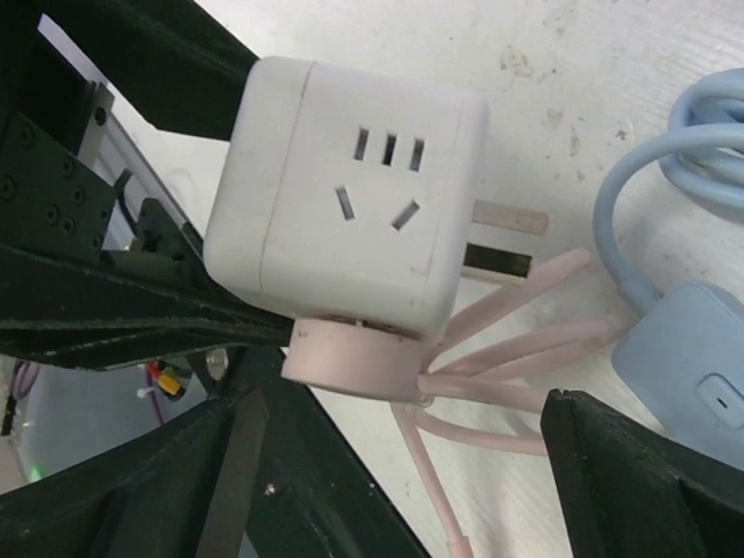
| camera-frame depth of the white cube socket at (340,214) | 13 cm. |
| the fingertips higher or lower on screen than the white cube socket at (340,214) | Lower. |
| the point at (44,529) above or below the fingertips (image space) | Below. |
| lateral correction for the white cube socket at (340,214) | Left. |
